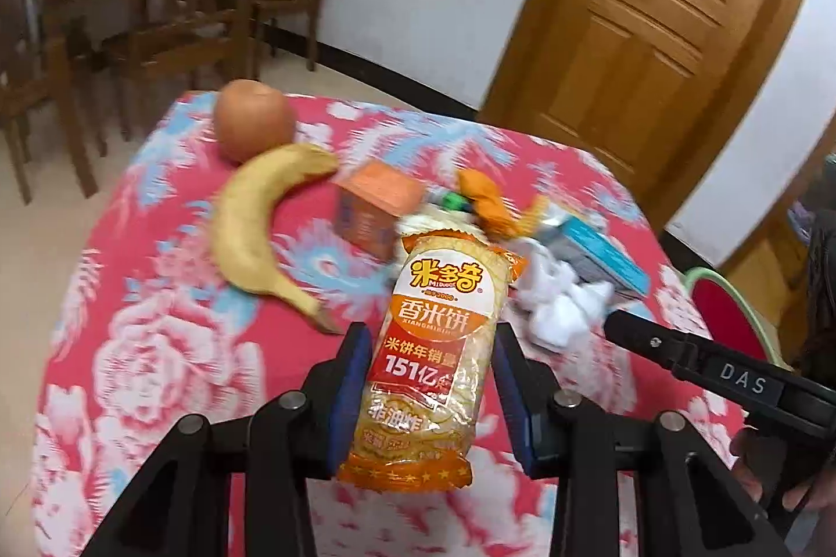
Could a parallel gripper set to 3.4 inches close around the orange rice cracker packet located at column 420, row 402?
yes

From where the camera stands, is the red floral cloth or the orange box closer?
That would be the red floral cloth.

